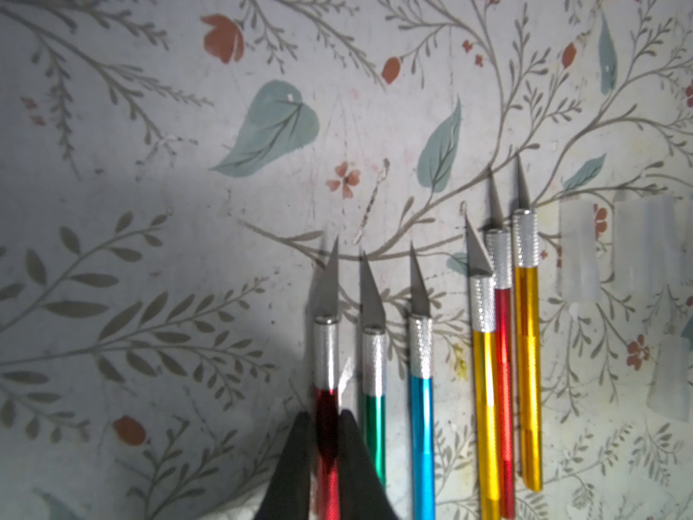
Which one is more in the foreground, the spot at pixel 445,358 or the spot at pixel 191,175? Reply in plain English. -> It's the spot at pixel 191,175.
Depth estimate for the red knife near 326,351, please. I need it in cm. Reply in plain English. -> Its depth is about 9.2 cm.
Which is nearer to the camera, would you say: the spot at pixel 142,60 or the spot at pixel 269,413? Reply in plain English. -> The spot at pixel 142,60, it seems.
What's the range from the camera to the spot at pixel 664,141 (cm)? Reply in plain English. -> That's 15.8 cm.
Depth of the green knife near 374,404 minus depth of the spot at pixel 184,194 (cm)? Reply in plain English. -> 2.2 cm.
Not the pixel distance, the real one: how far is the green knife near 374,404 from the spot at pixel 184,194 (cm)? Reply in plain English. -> I'd say 8.4 cm.
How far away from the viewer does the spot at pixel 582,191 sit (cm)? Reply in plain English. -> Roughly 13.8 cm.
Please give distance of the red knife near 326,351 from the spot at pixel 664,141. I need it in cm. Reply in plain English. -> The distance is about 19.3 cm.
